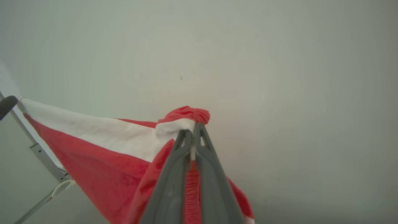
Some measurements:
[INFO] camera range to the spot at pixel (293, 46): 208 millimetres
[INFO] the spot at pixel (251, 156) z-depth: 306 millimetres
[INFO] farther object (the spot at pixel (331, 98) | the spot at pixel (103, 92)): the spot at pixel (103, 92)
